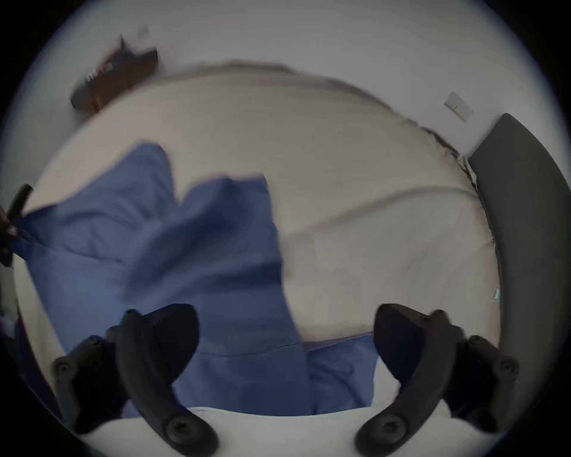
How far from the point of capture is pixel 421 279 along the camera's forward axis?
0.188 metres

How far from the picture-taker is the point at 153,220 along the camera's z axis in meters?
0.162

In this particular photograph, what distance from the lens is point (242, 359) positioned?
0.123 meters

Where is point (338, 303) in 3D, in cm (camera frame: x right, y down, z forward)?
(5.7, 7.9, 16.2)

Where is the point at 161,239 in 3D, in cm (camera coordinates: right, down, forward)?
(-13.4, 1.1, 15.0)

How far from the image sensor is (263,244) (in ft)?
0.576

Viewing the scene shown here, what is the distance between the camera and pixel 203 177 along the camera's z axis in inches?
8.36

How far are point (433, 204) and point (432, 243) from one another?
111mm

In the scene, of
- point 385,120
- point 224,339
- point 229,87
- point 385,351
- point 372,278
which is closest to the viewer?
point 385,351

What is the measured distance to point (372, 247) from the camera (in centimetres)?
19.9

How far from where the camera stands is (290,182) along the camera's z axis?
228 mm

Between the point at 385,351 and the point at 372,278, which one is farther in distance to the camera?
the point at 372,278

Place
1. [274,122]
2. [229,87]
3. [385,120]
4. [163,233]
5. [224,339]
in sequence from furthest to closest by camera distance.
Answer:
1. [385,120]
2. [229,87]
3. [274,122]
4. [163,233]
5. [224,339]

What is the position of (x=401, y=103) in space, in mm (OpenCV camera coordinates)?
(592, -637, 567)

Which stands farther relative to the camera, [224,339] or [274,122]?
[274,122]

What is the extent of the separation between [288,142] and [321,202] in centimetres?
13.6

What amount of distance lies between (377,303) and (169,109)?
1.997 feet

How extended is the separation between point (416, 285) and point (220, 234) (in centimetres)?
26.7

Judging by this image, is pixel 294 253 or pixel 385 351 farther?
pixel 294 253

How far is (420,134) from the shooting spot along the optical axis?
512 mm

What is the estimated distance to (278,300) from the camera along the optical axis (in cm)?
15.4

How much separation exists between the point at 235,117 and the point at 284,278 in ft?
1.101

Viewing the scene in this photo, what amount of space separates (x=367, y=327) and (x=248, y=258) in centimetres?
15.1
